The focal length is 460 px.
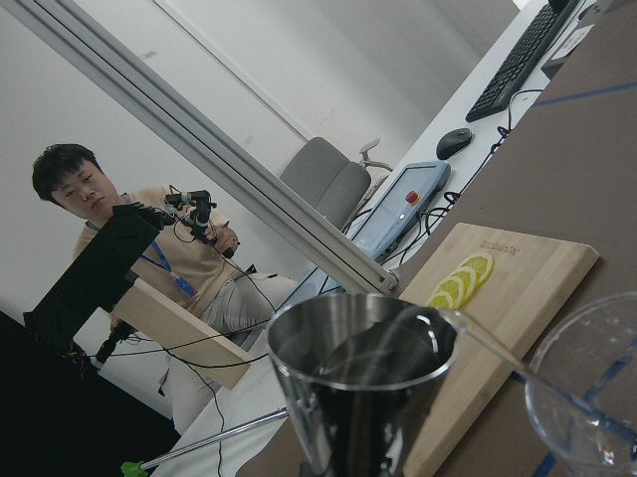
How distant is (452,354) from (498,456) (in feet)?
0.826

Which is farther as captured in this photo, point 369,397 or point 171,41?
point 171,41

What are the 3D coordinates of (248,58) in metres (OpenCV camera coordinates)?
(-0.385, -0.997, 2.518)

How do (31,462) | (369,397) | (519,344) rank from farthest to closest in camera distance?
(31,462)
(519,344)
(369,397)

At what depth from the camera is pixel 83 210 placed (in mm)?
1662

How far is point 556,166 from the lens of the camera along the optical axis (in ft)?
1.950

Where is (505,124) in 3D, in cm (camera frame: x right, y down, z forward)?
(42.1, -26.4, 104.9)

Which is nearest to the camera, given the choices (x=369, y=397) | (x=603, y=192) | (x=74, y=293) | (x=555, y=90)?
(x=369, y=397)

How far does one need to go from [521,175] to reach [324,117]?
2.126 meters

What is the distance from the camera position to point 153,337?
4.108ft

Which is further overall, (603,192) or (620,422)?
(603,192)

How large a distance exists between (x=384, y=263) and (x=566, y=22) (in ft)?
2.410

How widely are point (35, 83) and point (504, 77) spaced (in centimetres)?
216.8

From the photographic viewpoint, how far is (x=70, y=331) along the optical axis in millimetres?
1199

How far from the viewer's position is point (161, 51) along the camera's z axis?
2.398 meters

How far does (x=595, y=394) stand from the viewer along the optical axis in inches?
6.90

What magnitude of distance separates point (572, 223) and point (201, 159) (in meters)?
0.458

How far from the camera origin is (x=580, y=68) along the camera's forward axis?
713 millimetres

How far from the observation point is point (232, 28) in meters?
2.481

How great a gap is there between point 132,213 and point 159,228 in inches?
3.08

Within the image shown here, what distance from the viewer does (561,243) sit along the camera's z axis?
18.54 inches

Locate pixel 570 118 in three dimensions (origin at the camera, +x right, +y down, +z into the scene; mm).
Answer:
(350, -171, 643)

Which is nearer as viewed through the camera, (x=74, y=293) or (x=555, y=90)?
(x=555, y=90)
